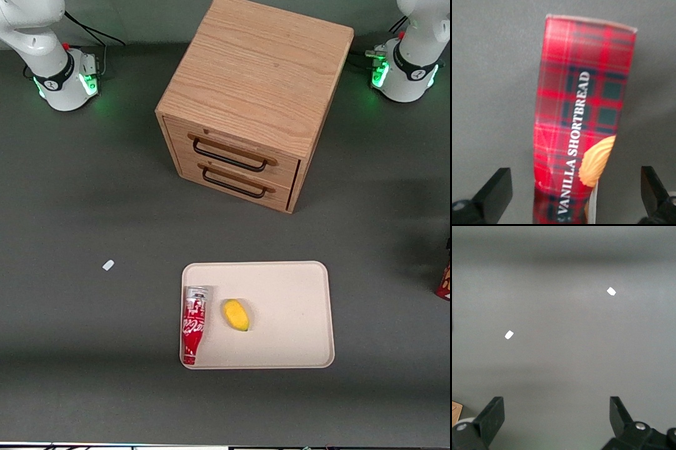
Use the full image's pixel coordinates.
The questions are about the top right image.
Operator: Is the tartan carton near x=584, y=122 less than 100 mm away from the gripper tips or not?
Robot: Yes
